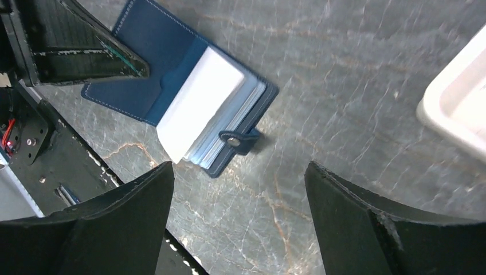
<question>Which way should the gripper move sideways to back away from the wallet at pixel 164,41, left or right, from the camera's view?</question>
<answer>right</answer>
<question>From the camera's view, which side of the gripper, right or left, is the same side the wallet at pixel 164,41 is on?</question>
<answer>left</answer>
